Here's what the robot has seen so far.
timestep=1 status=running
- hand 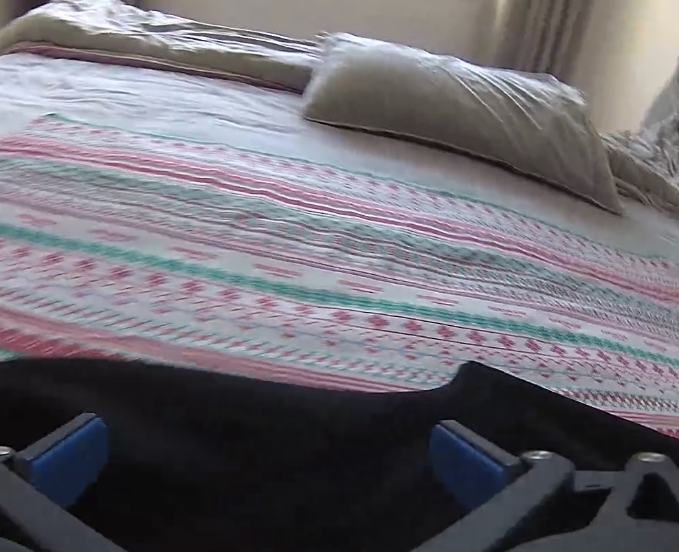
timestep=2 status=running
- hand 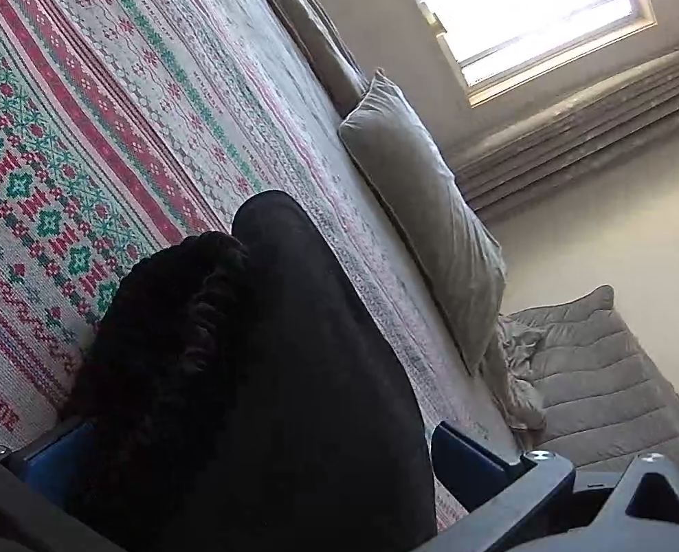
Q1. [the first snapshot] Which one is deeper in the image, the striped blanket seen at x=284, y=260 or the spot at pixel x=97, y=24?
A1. The spot at pixel x=97, y=24.

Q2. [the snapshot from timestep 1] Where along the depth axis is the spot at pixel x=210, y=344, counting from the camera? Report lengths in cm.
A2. 29.5cm.

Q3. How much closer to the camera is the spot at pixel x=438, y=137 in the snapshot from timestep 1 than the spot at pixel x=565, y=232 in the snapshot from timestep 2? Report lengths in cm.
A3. 157.8cm.

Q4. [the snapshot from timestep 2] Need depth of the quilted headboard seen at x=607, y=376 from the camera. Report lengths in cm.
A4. 165.9cm.

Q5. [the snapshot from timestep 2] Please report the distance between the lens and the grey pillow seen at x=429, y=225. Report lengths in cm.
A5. 100.0cm.

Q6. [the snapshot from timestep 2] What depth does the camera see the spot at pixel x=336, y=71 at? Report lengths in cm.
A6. 99.4cm.

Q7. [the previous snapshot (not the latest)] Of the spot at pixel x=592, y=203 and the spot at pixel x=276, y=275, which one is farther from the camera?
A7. The spot at pixel x=592, y=203.

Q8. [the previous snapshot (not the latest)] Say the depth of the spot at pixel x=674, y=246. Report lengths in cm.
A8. 81.5cm.

